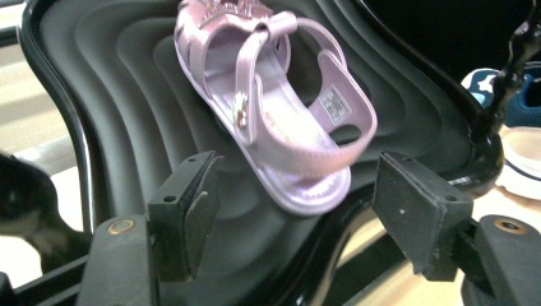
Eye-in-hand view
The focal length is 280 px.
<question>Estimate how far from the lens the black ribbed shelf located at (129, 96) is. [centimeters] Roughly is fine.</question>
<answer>about 19 centimeters</answer>
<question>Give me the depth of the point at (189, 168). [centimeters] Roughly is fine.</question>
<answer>about 9 centimeters</answer>
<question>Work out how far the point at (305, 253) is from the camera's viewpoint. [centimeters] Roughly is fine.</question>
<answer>about 15 centimeters</answer>
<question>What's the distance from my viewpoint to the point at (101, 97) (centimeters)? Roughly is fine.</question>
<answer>about 19 centimeters</answer>
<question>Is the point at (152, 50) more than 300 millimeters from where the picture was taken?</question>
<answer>no</answer>
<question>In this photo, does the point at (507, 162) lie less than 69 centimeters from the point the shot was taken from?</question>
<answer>yes</answer>
